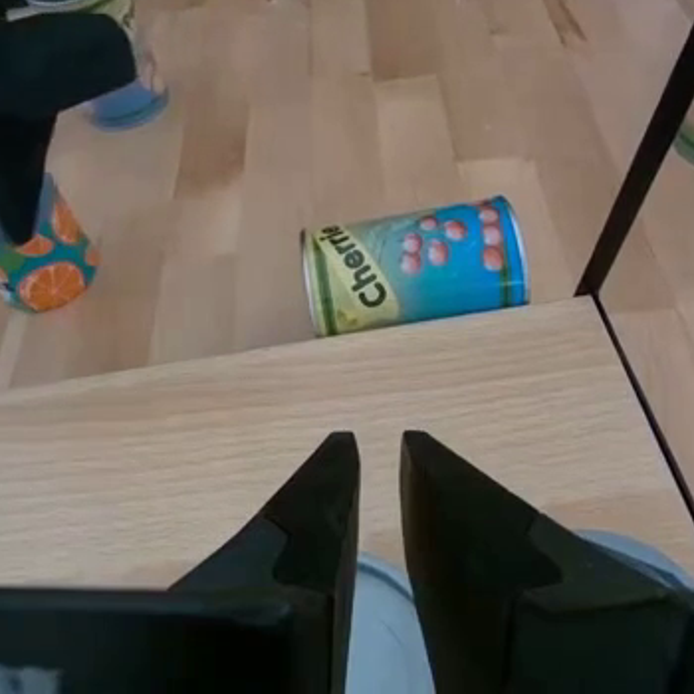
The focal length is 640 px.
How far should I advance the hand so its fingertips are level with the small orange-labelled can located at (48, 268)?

10.5 in

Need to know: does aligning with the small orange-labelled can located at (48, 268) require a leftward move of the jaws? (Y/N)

Y

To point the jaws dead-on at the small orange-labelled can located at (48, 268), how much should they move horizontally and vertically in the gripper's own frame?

left: 6.5 in / down: 1.2 in

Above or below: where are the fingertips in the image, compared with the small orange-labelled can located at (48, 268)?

below

